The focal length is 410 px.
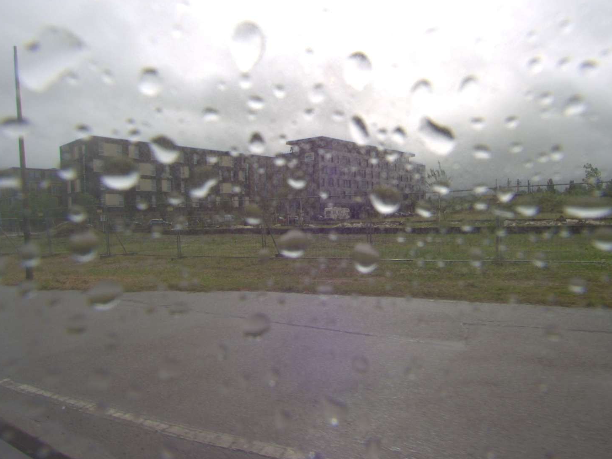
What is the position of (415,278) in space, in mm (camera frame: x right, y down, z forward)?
(2297, 993, 8522)

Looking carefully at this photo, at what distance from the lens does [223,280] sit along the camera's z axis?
909cm

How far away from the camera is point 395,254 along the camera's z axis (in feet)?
43.0

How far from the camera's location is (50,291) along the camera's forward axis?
9033 millimetres

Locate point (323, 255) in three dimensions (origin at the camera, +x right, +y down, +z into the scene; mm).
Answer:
(628, 861, 14345)

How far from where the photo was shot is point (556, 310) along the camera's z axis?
538cm

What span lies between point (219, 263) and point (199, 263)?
2.01ft

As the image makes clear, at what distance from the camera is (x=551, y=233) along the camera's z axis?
23573 millimetres

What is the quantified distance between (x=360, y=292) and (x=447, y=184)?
31189mm

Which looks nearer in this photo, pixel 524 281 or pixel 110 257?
pixel 524 281

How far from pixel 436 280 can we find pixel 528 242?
41.2 feet

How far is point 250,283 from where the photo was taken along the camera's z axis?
28.0 ft

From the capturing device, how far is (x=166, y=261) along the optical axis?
14.4 metres

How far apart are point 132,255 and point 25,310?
366 inches

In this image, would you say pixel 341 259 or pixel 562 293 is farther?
pixel 341 259

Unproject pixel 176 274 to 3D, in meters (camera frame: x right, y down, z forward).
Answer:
(-3.08, 1.05, 10.07)

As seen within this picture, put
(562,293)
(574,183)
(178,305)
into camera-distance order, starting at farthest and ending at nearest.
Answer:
(574,183) → (178,305) → (562,293)

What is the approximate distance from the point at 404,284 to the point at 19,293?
788cm

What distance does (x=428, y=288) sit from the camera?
282 inches

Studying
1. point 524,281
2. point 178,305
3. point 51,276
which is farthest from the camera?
point 51,276

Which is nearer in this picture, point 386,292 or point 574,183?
point 386,292

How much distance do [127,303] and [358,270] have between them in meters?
5.47

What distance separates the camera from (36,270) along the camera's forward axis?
1232 cm
